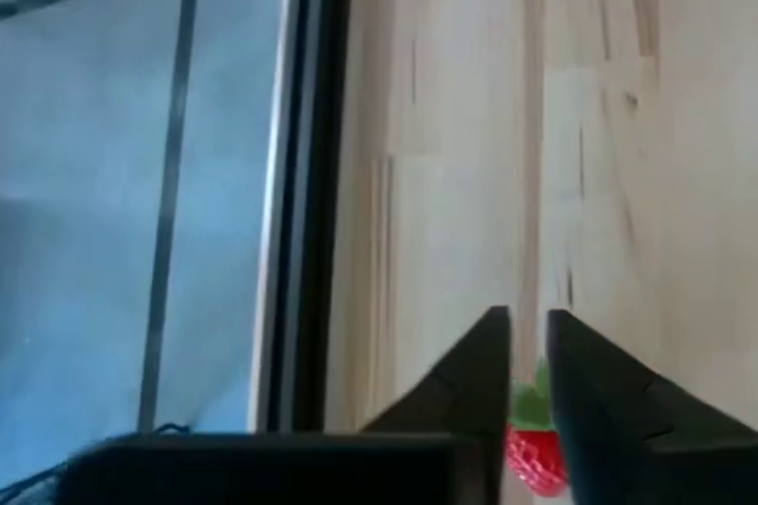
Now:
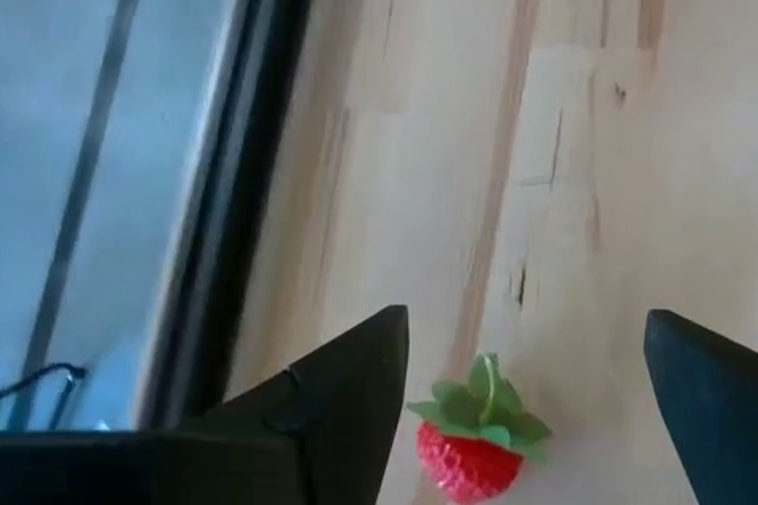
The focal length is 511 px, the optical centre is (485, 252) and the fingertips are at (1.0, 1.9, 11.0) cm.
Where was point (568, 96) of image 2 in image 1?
[584, 112]
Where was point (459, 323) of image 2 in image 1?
[518, 332]
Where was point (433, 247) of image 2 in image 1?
[484, 267]
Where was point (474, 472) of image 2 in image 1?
[551, 463]
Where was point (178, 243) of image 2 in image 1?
[265, 295]
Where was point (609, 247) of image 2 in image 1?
[644, 246]
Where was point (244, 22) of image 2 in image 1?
[293, 78]
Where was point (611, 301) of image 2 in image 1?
[652, 298]
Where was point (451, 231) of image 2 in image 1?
[498, 251]
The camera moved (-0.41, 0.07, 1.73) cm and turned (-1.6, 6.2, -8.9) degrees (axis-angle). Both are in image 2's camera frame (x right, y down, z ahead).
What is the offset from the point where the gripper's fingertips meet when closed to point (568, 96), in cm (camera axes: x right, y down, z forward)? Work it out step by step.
Same point in image 1: (584, 112)
Lens distortion: small
Without the rotation = (584, 112) rotated by (1.6, -6.2, 8.9) degrees = (550, 112)
Disparity in x = 550 - 568 = -18 px
Pixels from centre = 550 - 485 = 65 px
Depth = (focal length · move right - pixels from centre · move ahead) / disparity = (511 · (-0.41) - 65 · 1.73) / (-18) = (-209.51 - 112.45) / (-18) = -321.96 / (-18) = 17.9 cm
Right of the camera = (x - centre x) · depth / focal length = (568 - 485) · 17.9 / 511 = 2.9 cm
Down from the camera = (y - centre y) · depth / focal length = (96 - 252) · 17.9 / 511 = -5.5 cm
Offset = (right, down, depth) - fingertips = (2.9, -5.5, 17.9) - (1.0, 1.9, 11.0) = (1.9, -7.4, 6.9) cm
Would the fingertips close on that exact spot? no
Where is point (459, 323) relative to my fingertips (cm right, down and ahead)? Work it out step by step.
Same point in image 1: (518, 332)
Lens distortion: small
Without the rotation = (518, 332) rotated by (1.6, -6.2, 8.9) degrees = (451, 317)
Disparity in x = 451 - 459 = -8 px, too small to triangulate
Depth ≈ 17.3 cm
Right of the camera = (x - centre x) · depth / focal length = (459 - 485) · 17.3 / 511 = -0.9 cm
Down from the camera = (y - centre y) · depth / focal length = (323 - 252) · 17.3 / 511 = 2.4 cm
Offset = (right, down, depth) - fingertips = (-0.9, 2.4, 17.3) - (1.0, 1.9, 11.0) = (-1.9, 0.5, 6.3) cm
Would the fingertips close on that exact spot? no
